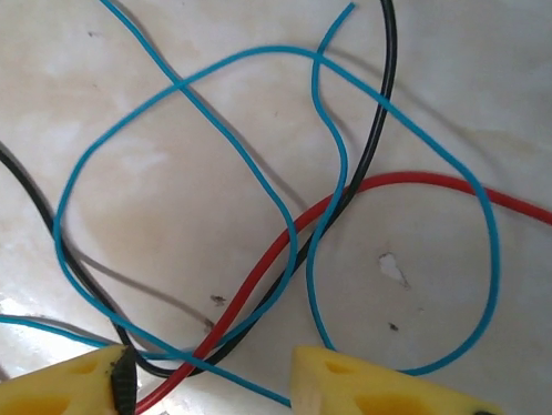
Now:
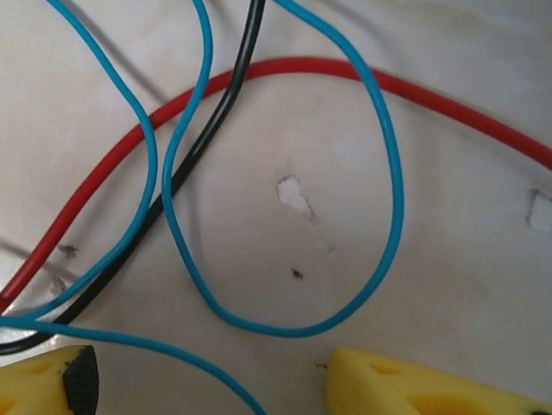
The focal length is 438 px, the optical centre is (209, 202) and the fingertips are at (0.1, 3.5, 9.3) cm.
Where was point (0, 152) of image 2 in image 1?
[170, 225]
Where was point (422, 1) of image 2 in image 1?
[495, 130]
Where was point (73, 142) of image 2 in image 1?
[225, 222]
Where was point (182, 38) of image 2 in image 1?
[310, 150]
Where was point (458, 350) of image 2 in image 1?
[524, 396]
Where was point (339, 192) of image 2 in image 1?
[427, 266]
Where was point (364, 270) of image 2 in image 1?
[447, 327]
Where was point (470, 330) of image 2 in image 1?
[534, 380]
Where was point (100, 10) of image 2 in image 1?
[249, 128]
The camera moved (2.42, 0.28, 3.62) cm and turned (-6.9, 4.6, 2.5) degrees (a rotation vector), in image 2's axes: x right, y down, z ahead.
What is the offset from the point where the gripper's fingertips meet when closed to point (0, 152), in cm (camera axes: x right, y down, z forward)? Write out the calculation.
Same point in image 1: (170, 225)
Lens distortion: small
With the camera's turn undone = (170, 225) rotated by (6.9, -4.6, -2.5) degrees = (134, 175)
Disparity in x = 134 - 0 = 134 px
Pixels from centre = 134 - 209 = -75 px
Depth = (focal length * move right - pixels from centre * move ahead) / disparity = (438 * 2.42 - (-75) * 3.62) / 134 = (1059.96 - (-271.5)) / 134 = 1331.46 / 134 = 9.9 cm
Right of the camera = (x - centre x) * depth / focal length = (0 - 209) * 9.9 / 438 = -4.7 cm
Down from the camera = (y - centre y) * depth / focal length = (152 - 202) * 9.9 / 438 = -1.1 cm
Offset = (right, down, depth) - fingertips = (-4.7, -1.1, 9.9) - (0.1, 3.5, 9.3) = (-4.8, -4.6, 0.6) cm
Between the fingers? no
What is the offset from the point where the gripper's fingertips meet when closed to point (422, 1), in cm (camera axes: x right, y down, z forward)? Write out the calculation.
Same point in image 1: (495, 130)
Lens distortion: small
With the camera's turn undone = (495, 130) rotated by (6.9, -4.6, -2.5) degrees = (450, 68)
Disparity in y = 68 - 1 = 67 px
Pixels from centre = 68 - 202 = -134 px
Depth = (focal length * move down - pixels from centre * move ahead) / disparity = (438 * 0.28 - (-134) * 3.62) / 67 = (122.64 - (-485.08)) / 67 = 607.72 / 67 = 9.1 cm
Right of the camera = (x - centre x) * depth / focal length = (422 - 209) * 9.1 / 438 = 4.4 cm
Down from the camera = (y - centre y) * depth / focal length = (1 - 202) * 9.1 / 438 = -4.2 cm
Offset = (right, down, depth) - fingertips = (4.4, -4.2, 9.1) - (0.1, 3.5, 9.3) = (4.3, -7.7, -0.2) cm
Between the fingers? no
